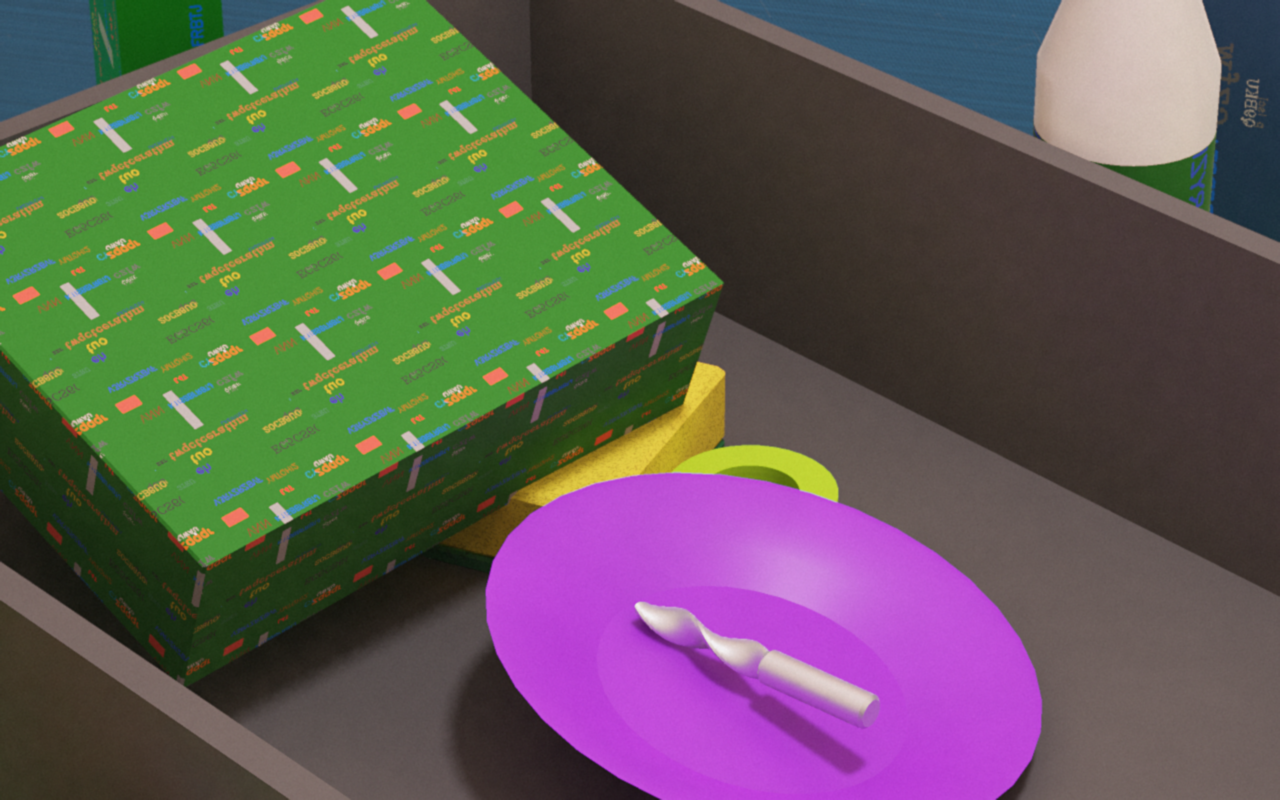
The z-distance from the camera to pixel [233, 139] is 1192 mm.
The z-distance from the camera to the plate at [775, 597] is 1172 mm.
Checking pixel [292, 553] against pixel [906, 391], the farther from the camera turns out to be pixel [906, 391].
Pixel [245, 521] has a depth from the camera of 1092 mm.
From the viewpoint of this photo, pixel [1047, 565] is 1217 mm away.
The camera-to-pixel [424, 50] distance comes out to 1237 mm.
